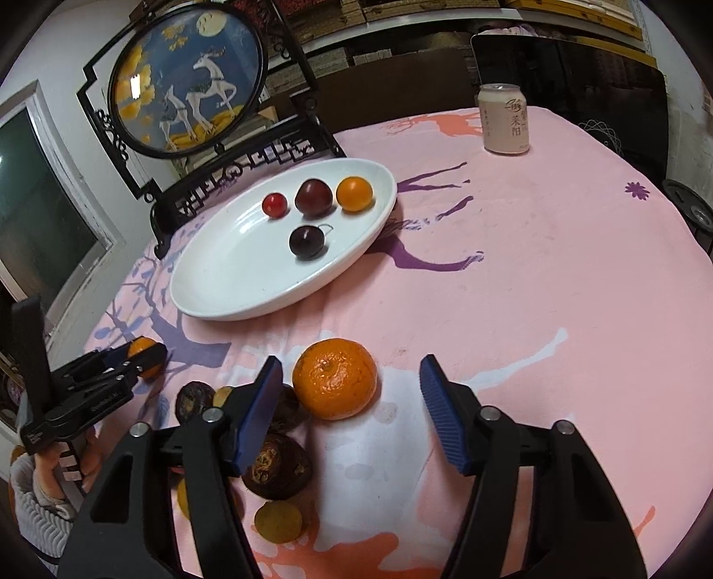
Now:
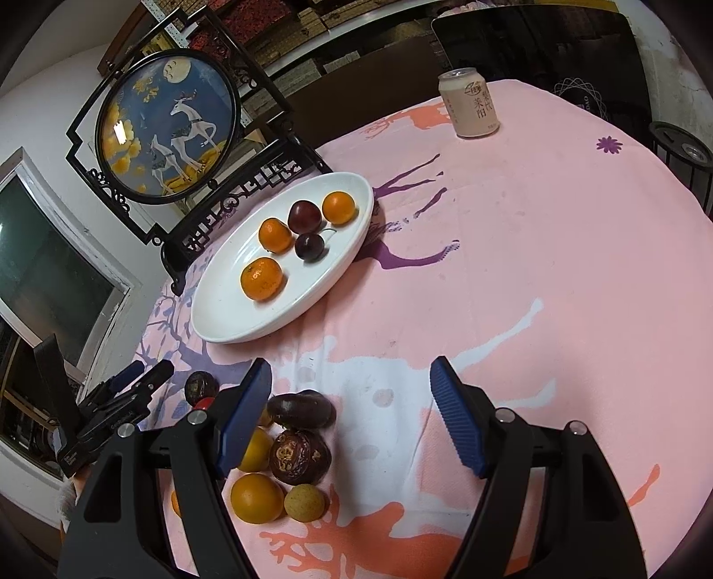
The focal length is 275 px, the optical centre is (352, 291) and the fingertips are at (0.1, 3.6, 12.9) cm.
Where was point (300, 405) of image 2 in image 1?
[282, 406]
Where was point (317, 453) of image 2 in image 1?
[300, 466]
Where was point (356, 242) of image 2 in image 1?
[375, 232]
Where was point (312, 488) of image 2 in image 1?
[289, 506]
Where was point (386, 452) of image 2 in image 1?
[383, 475]
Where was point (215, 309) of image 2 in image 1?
[198, 280]
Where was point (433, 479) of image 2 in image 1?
[434, 510]
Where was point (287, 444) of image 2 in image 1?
[264, 451]
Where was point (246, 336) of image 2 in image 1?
[229, 315]
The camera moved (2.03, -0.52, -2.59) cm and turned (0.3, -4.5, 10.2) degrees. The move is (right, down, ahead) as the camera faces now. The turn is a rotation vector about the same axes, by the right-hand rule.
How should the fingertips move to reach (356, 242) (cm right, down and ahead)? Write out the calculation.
Match in image 1: (375, 232)
Lens distortion: small
With the camera's turn undone = (375, 232) rotated by (-0.3, 4.5, -10.2) degrees = (386, 228)
Parallax in x = 386 − 356 = 30 px
Pixels from centre = 386 − 352 = 34 px
Depth = (focal length × move right − pixels from centre × move ahead) / parallax = (275 × 2.03 − 34 × (-2.59)) / 30 = (558.25 − (-88.06)) / 30 = 646.31 / 30 = 21.5 cm
Right of the camera = (x − centre x) × depth / focal length = (356 − 352) × 21.5 / 275 = 0.3 cm
Down from the camera = (y − centre y) × depth / focal length = (242 − 291) × 21.5 / 275 = -3.8 cm
From the fingertips = (right, down, depth) − fingertips = (0.3, -3.8, 21.5) − (0.1, 3.6, 12.9) = (0.2, -7.4, 8.6) cm
Between the fingers? no
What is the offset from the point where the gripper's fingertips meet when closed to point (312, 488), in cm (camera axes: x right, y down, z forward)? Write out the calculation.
Match in image 1: (289, 506)
Lens distortion: too large to triangulate
Estimated depth ≈ 12.8 cm
Right of the camera ≈ -2.3 cm
Down from the camera ≈ 11.5 cm
From the fingertips = (right, down, depth) − fingertips = (-2.3, 11.5, 12.8) − (0.1, 3.6, 12.9) = (-2.4, 7.9, -0.1) cm
Between the fingers? no
